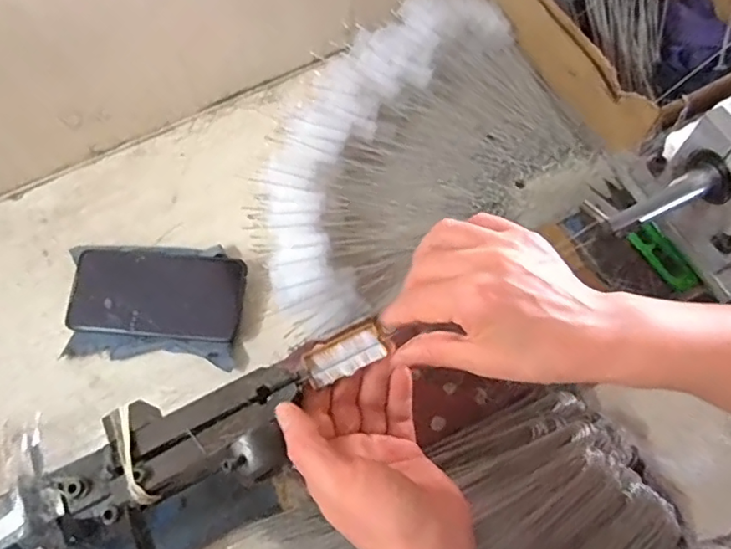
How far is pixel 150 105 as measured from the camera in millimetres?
607

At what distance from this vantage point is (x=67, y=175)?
0.609 metres

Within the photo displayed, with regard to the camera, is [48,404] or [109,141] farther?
[109,141]

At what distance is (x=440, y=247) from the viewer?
1.092 feet

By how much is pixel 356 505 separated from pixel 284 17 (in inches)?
19.11

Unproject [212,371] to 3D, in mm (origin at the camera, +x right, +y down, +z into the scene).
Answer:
(-136, 86, 509)

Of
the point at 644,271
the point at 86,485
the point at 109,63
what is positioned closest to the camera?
the point at 86,485

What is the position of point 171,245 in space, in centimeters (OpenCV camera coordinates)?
(-19.2, -2.8, 56.3)

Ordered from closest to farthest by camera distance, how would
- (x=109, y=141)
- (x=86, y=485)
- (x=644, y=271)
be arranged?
(x=86, y=485), (x=644, y=271), (x=109, y=141)

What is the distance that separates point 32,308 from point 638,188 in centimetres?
56.0

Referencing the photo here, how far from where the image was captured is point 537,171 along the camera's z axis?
56.8cm

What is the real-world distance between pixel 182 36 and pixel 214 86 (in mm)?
71

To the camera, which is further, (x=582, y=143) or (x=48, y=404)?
(x=582, y=143)

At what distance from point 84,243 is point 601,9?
0.562m

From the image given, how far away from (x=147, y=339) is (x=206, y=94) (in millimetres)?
280

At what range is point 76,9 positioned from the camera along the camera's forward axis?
0.492m

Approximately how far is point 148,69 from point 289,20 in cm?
15.1

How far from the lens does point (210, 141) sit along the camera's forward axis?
24.22 inches

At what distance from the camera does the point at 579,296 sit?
306 mm

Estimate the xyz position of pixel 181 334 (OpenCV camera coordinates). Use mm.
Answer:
(-166, 54, 516)

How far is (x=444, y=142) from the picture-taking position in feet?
1.863

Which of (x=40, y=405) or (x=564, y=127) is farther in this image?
(x=564, y=127)

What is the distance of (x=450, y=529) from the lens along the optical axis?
0.293 m
